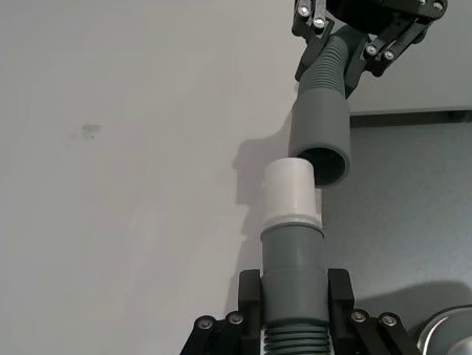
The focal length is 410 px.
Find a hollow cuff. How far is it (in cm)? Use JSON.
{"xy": [319, 131], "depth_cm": 20.1}
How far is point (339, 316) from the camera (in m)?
0.16
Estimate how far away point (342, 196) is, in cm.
115.6
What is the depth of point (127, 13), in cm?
36.6
